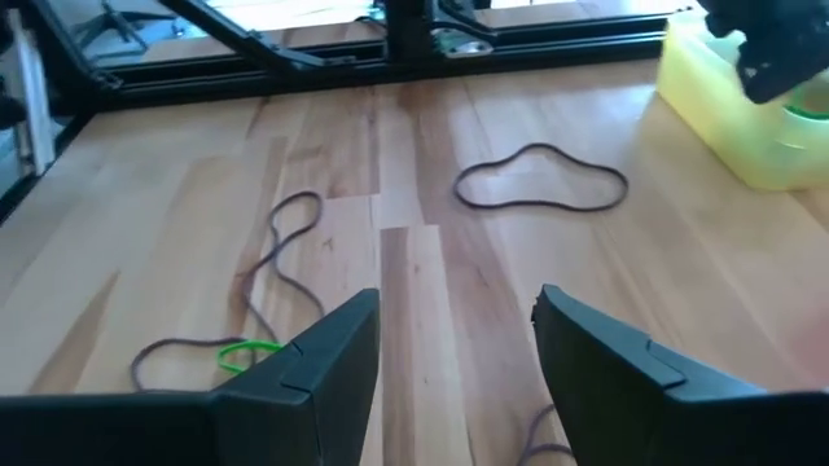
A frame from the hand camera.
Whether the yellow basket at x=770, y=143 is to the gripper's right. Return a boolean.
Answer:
True
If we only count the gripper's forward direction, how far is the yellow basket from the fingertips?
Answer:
It's 195mm.
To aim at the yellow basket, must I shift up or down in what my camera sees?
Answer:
Up, toward the yellow basket.
